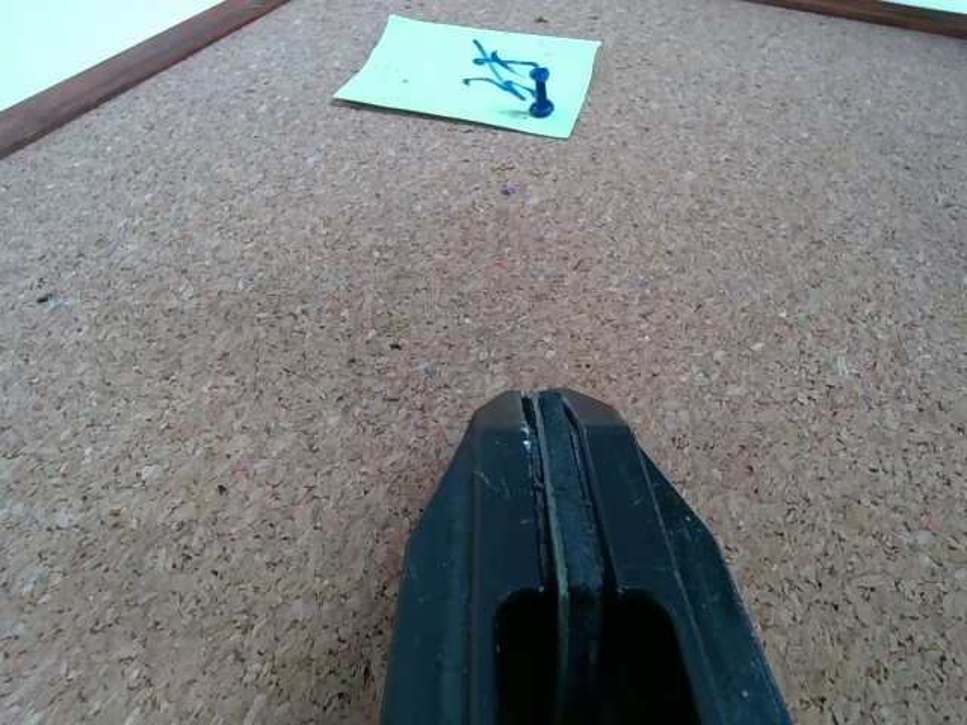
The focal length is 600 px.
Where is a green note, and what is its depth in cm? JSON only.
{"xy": [454, 68], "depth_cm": 19.6}
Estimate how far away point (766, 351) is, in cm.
12.1
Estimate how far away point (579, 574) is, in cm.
6.1
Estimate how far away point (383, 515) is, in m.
0.097
